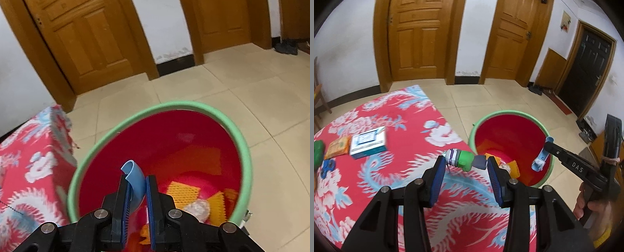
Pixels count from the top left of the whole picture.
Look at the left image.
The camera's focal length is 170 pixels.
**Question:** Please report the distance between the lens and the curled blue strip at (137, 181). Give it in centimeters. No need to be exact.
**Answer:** ~11 cm

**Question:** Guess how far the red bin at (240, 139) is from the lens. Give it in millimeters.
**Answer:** ~185 mm

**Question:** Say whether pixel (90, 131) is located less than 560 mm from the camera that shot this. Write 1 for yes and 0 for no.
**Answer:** 0

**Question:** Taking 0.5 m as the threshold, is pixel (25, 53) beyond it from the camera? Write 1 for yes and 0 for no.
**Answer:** 1

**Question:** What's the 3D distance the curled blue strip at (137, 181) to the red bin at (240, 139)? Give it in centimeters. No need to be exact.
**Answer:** ~14 cm

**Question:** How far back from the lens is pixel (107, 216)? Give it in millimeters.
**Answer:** ~70 mm

